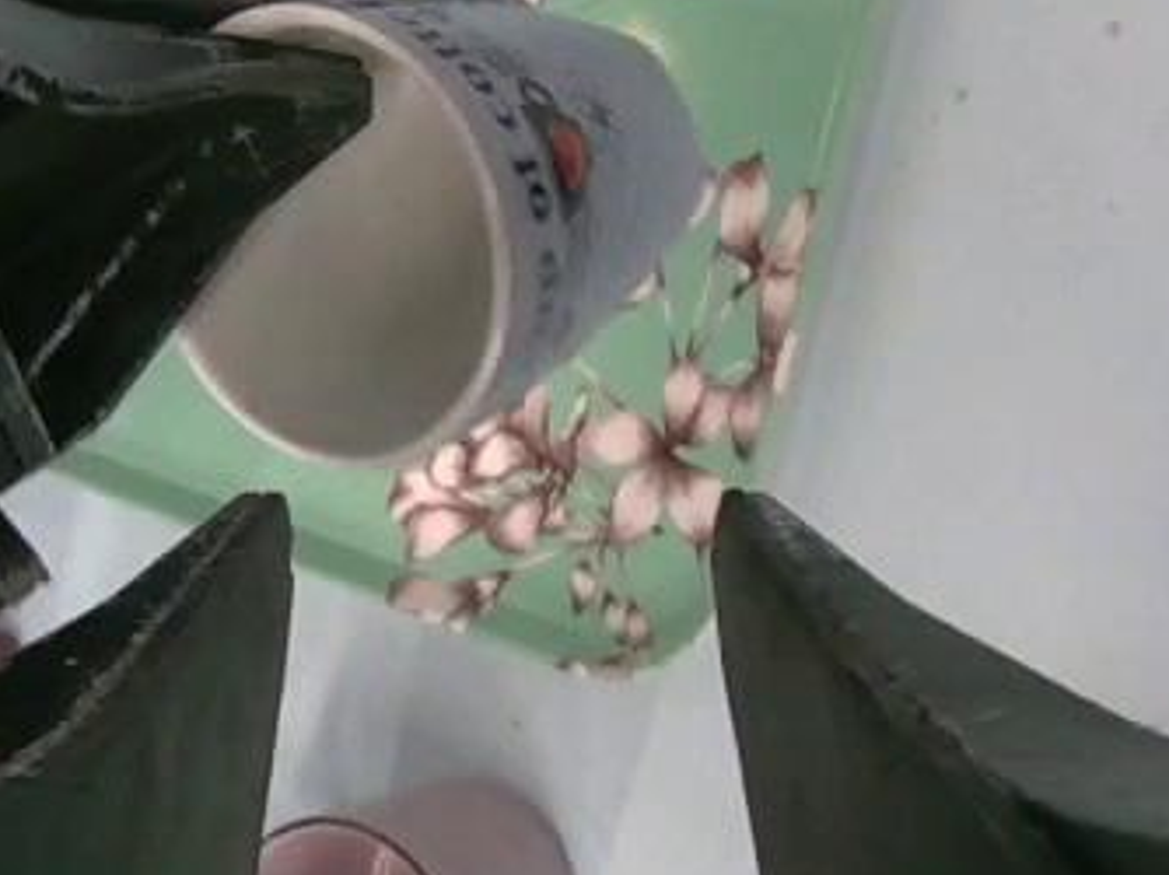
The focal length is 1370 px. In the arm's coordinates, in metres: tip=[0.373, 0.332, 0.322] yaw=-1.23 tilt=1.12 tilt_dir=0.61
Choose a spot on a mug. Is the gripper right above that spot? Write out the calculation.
Mug: pixel (516, 183)
Where the gripper would land: (989, 564)
Offset right in the image ≈ -0.013 m
Offset up in the image ≈ 0.047 m
Image right, in the arm's axes = (cos(yaw), sin(yaw)) = (cos(-1.23), sin(-1.23)) = (0.334, -0.942)
Image up, in the arm's axes = (-sin(yaw), cos(yaw)) = (0.942, 0.334)
Move = offset right × image right + offset up × image up = -0.013 × (0.334, -0.942) + 0.047 × (0.942, 0.334) = (0.040, 0.028) m
Goal = tip + move = (0.373, 0.332) + (0.040, 0.028) = (0.413, 0.360) m
Distance to move = √(0.040² + 0.028²) = 0.049 m
Lined up (within 0.02 m)? 0.049 ≥ 0.02, so no
